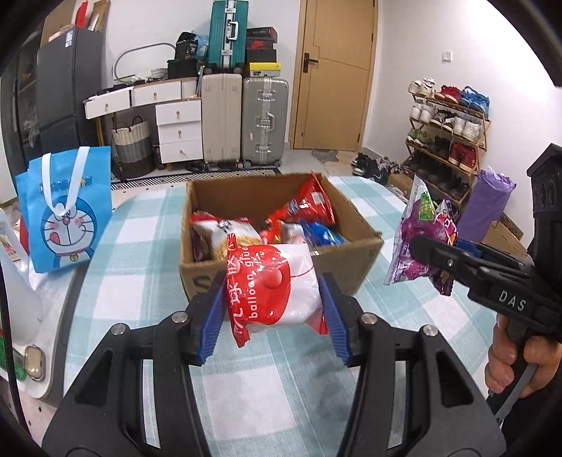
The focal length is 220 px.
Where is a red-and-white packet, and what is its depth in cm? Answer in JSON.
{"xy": [272, 283], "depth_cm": 10.4}
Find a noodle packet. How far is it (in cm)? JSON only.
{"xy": [213, 229], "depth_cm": 23.5}
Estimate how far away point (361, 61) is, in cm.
195.7
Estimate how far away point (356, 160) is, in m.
2.113
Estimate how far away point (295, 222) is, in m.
0.305
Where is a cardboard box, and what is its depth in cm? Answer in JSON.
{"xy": [254, 197], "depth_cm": 32.3}
